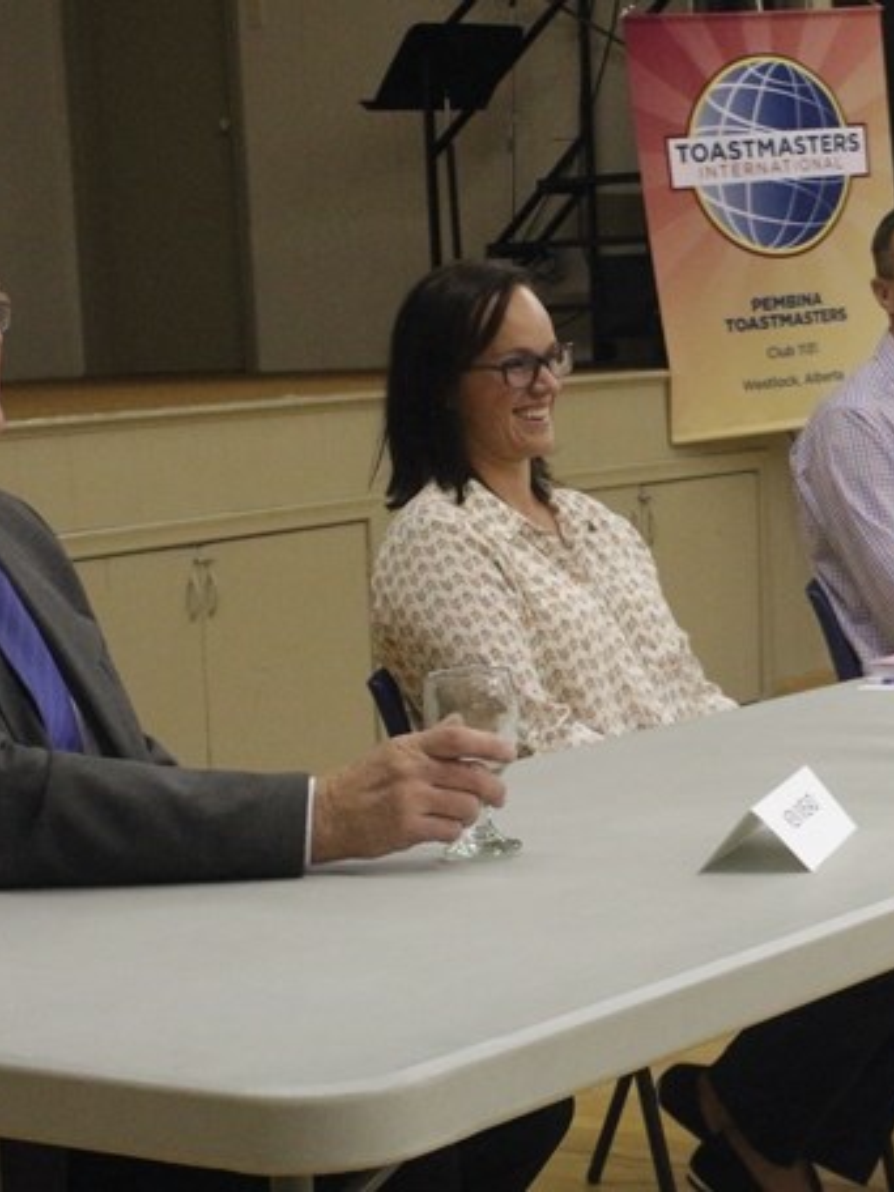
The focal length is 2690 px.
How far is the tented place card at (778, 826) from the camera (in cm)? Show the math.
Edges: (702, 873), (817, 774)
Real size ≈ 12.6 cm
Size in pixels = sqrt((817 - 702)^2 + (873 - 774)^2) = 152 px
Depth = focal length * real size / size in pixels = 2690 * 12.6 / 152 = 223.0 cm
